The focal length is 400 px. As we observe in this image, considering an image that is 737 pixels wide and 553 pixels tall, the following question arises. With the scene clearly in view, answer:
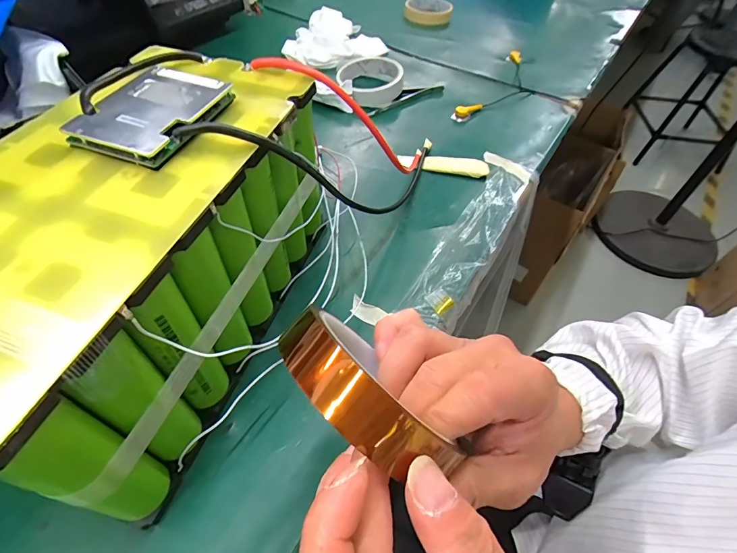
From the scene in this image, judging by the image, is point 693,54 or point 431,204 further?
point 693,54

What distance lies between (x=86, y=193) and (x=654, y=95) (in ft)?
7.33

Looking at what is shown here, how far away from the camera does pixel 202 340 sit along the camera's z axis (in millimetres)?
239

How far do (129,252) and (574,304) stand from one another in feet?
4.59

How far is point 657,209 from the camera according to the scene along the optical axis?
1421 millimetres

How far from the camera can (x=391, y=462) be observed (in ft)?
0.46

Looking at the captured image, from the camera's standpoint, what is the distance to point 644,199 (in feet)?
4.86

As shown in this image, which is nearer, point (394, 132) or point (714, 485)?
point (714, 485)

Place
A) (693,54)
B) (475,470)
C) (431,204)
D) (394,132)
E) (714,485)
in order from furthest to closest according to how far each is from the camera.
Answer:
(693,54)
(394,132)
(431,204)
(714,485)
(475,470)

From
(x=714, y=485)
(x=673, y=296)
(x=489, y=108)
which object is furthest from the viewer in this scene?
(x=673, y=296)

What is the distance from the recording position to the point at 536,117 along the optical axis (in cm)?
52.8

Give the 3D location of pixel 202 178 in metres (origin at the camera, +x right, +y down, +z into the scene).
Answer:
(-0.088, -0.052, 0.215)

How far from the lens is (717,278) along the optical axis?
1143 millimetres

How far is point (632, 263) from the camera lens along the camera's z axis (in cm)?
134.2

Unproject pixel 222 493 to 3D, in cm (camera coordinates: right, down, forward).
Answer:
(-9.2, 13.6, 25.2)

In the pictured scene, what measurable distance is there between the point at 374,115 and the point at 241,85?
26.7cm

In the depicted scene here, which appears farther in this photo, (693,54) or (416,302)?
(693,54)

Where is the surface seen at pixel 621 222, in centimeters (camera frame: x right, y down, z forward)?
(87.7, -18.9, 139.5)

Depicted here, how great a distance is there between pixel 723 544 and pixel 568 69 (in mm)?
616

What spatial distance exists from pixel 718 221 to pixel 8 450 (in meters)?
1.75

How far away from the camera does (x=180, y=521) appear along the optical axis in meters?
0.24

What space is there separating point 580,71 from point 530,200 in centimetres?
32.7

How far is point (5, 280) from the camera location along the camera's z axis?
170 mm
